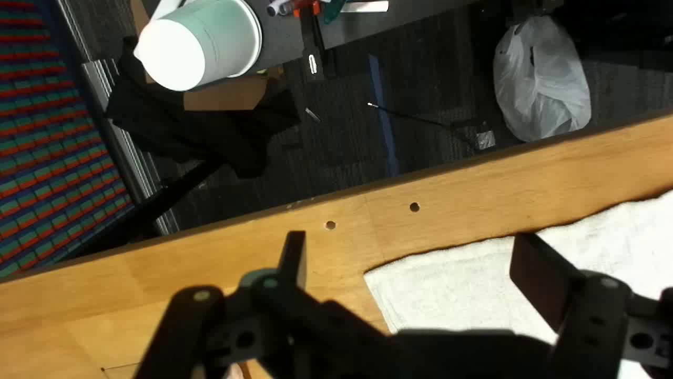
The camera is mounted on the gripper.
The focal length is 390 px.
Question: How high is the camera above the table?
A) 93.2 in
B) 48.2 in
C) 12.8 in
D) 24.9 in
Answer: C

